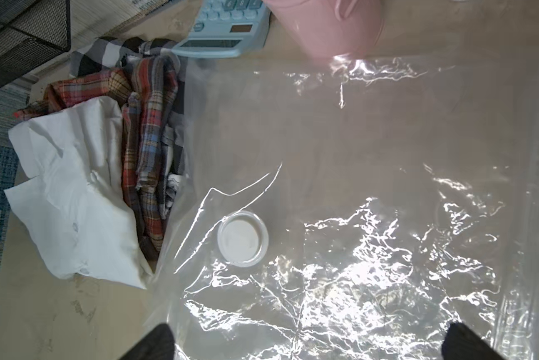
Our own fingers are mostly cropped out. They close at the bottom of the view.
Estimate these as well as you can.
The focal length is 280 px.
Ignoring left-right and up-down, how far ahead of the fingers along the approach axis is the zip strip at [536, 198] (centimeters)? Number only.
12.2
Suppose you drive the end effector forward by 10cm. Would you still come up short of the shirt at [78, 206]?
yes
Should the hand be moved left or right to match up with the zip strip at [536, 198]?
right
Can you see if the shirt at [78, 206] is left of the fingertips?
yes
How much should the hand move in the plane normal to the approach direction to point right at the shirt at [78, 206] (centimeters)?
28.8 left; 8.8 down
